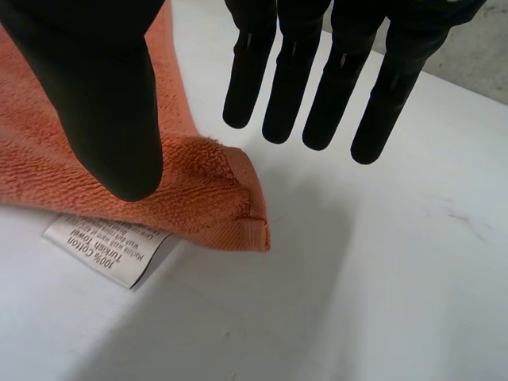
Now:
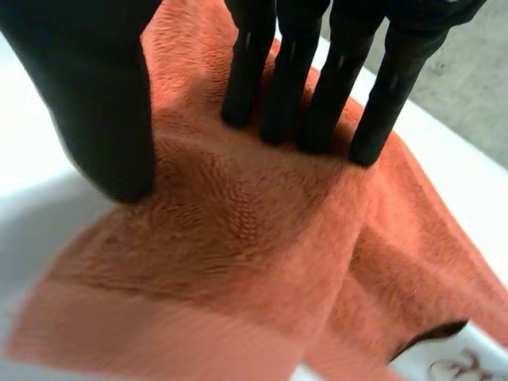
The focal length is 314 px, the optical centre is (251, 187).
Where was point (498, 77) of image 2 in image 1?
out of view
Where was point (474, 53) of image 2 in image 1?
out of view
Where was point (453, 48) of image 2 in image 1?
out of view
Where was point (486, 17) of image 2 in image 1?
out of view
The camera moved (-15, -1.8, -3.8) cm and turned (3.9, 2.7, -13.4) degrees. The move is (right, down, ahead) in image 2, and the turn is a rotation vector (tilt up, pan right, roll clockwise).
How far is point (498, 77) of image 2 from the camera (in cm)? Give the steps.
Same point in image 1: out of view, so can't triangulate
Estimated depth ≈ 54.3 cm
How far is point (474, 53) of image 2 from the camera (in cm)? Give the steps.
Same point in image 1: out of view, so can't triangulate
Estimated depth ≈ 54.8 cm
